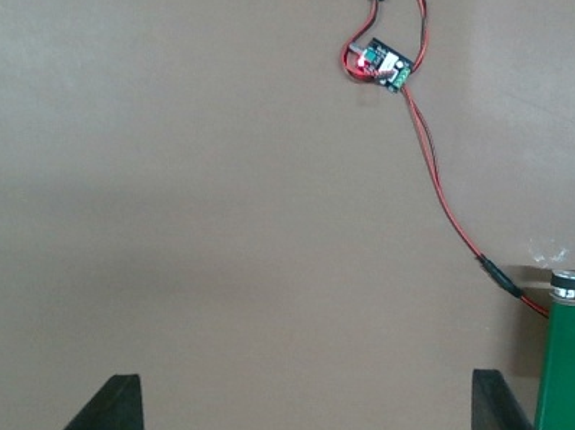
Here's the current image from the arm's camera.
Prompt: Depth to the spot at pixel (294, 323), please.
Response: 58.7 cm.

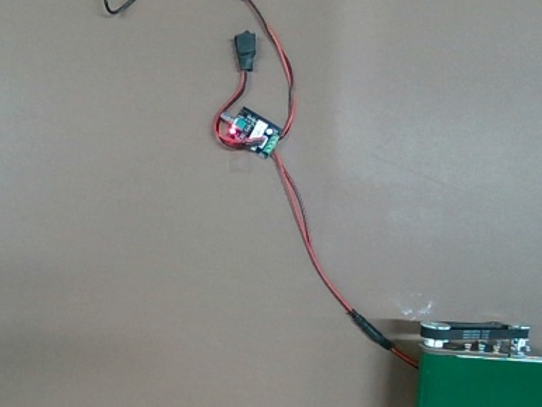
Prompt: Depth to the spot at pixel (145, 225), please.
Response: 56.4 cm.

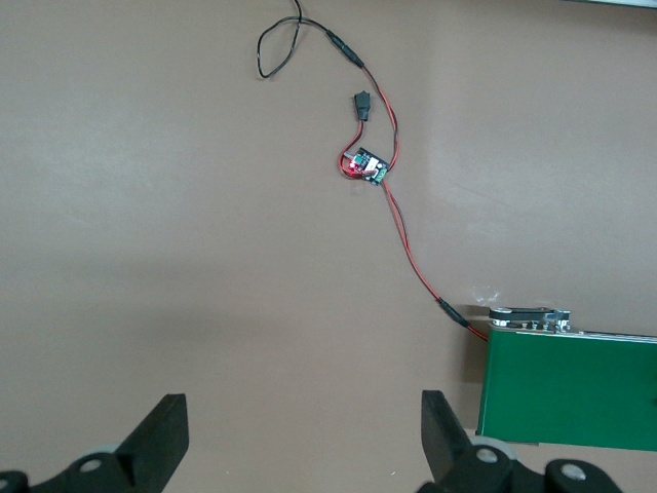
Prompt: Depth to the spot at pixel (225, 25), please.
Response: 54.3 cm.

